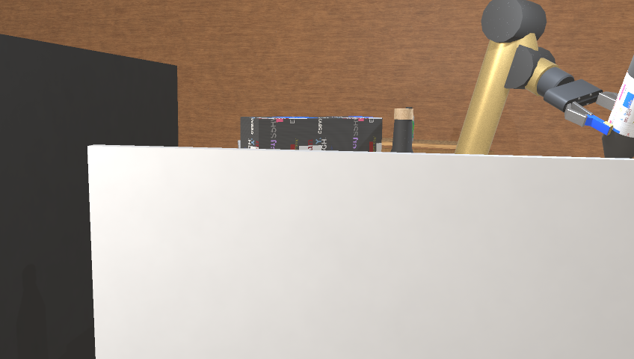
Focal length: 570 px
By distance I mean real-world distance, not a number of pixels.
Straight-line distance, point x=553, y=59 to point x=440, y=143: 1222 millimetres.
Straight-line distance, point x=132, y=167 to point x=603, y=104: 958 millimetres.
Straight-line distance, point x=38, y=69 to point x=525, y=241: 1010 millimetres.
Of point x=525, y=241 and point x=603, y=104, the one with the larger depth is point x=603, y=104.
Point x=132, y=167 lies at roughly 692 millimetres from the camera.
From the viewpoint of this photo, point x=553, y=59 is 1279 millimetres away.
